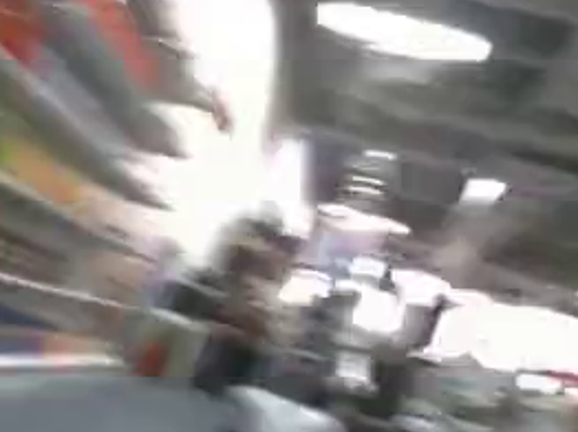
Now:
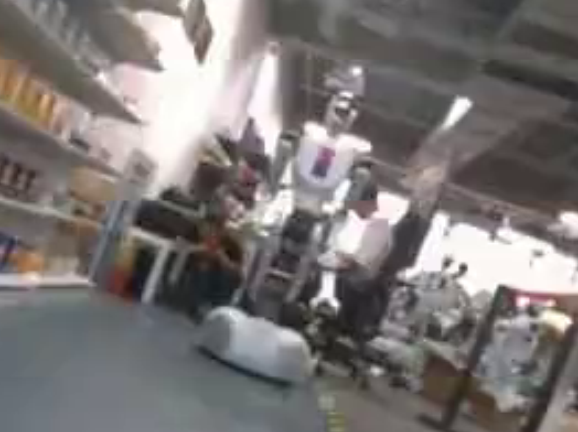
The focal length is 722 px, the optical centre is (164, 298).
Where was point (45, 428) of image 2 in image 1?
out of view
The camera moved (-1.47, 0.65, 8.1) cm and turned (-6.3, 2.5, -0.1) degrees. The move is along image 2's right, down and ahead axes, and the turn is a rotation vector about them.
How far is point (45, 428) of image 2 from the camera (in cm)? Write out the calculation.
Same point in image 1: out of view, so can't triangulate
Depth by eye ≈ 177.0 cm
